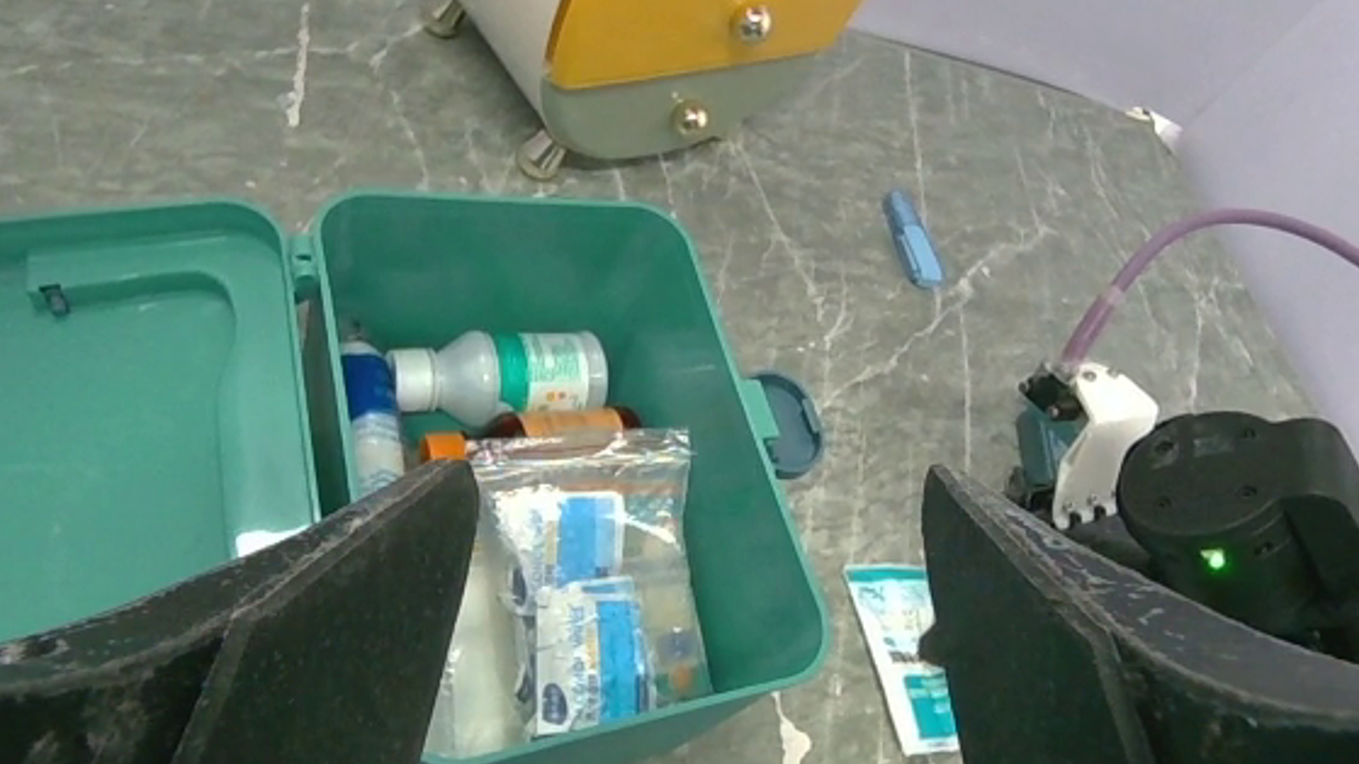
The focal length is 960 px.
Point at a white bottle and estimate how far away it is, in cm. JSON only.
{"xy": [485, 375], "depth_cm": 43.5}
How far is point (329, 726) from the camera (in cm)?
9.8
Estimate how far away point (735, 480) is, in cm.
39.1
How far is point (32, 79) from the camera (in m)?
0.468
